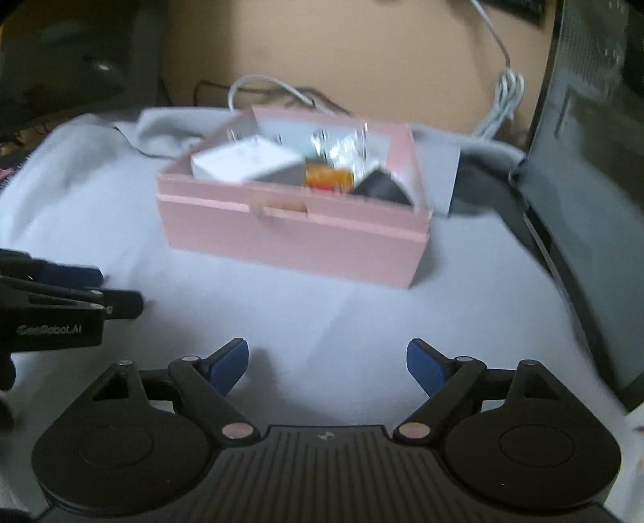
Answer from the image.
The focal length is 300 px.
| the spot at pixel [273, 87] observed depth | 41 centimeters |
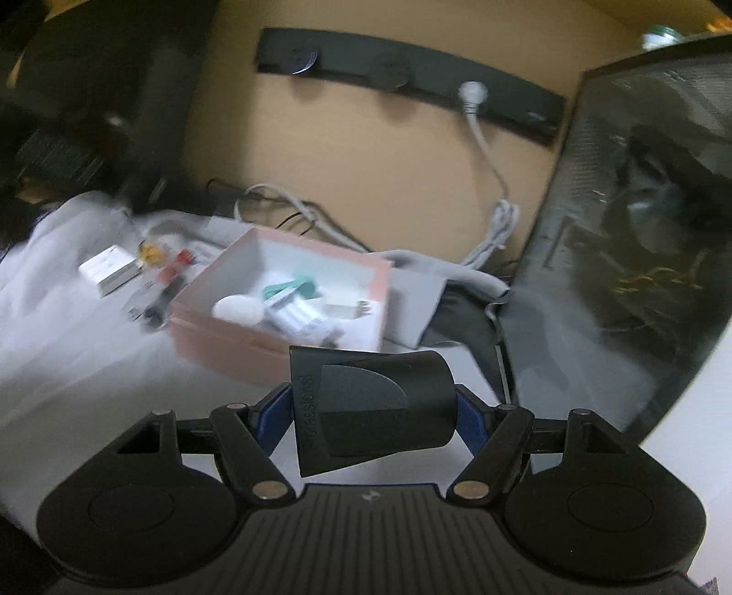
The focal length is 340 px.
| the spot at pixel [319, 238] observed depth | 56 centimeters |
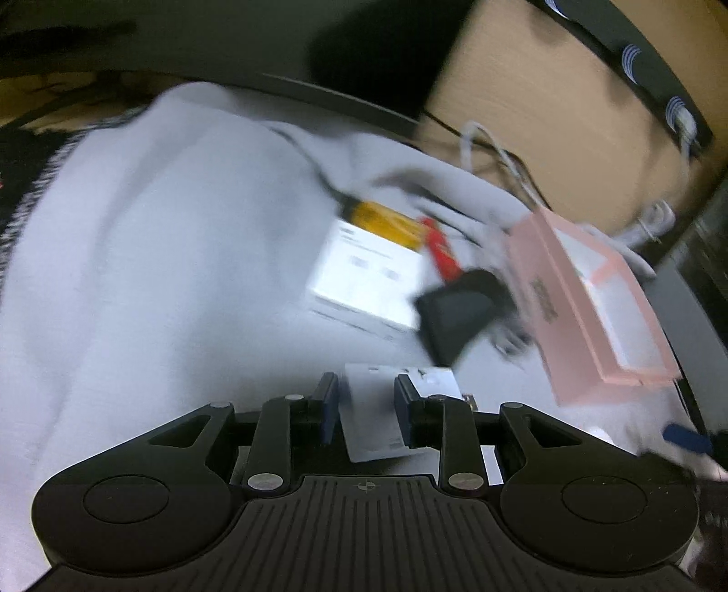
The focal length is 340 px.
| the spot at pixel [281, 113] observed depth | 26 centimeters |
